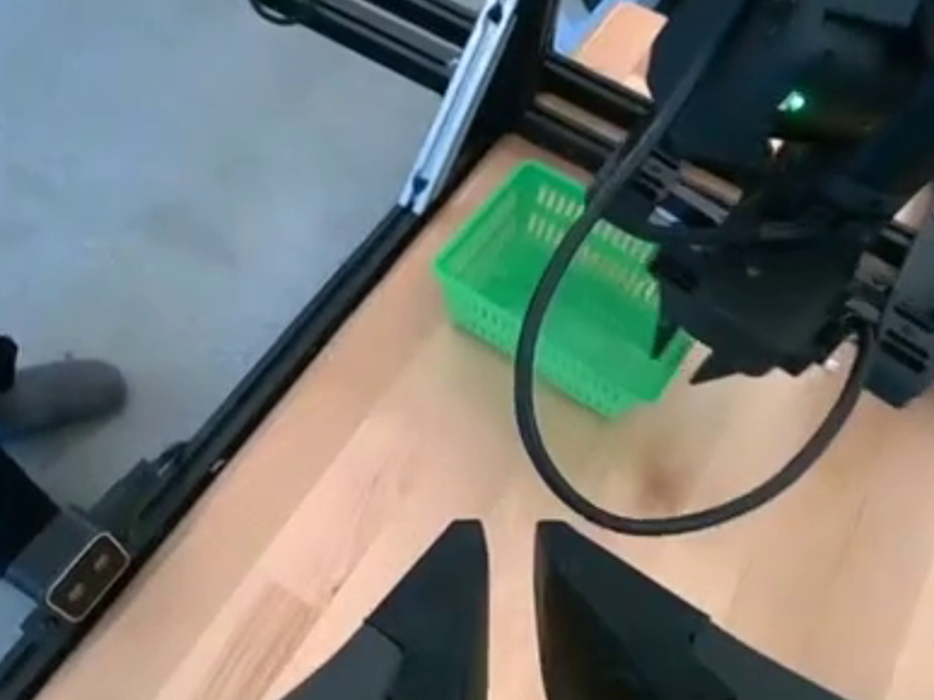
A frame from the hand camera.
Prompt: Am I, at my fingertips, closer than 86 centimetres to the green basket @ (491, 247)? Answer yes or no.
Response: Yes

